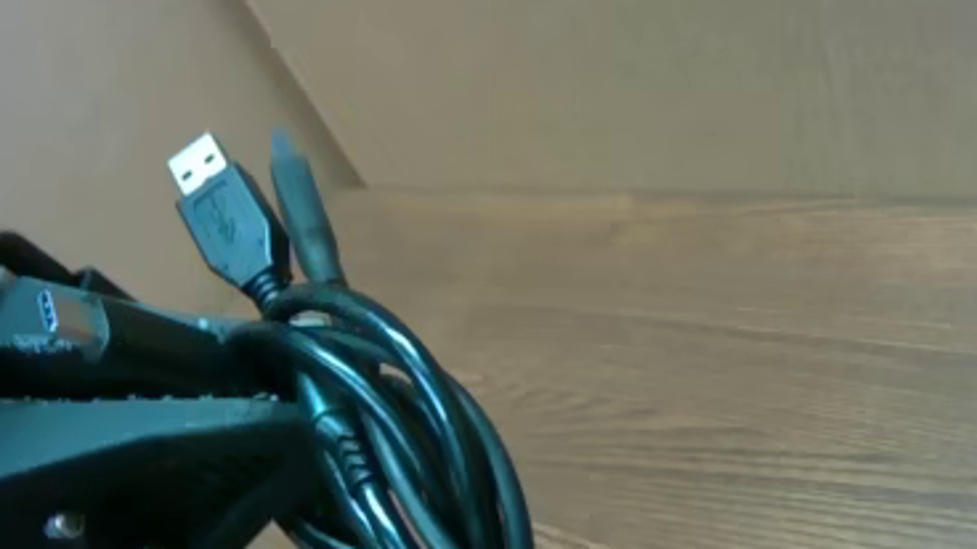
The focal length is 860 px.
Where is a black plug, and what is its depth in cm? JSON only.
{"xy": [224, 208], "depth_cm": 19.2}
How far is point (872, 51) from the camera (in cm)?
64.0
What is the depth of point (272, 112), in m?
1.082
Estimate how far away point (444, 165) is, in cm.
102.6
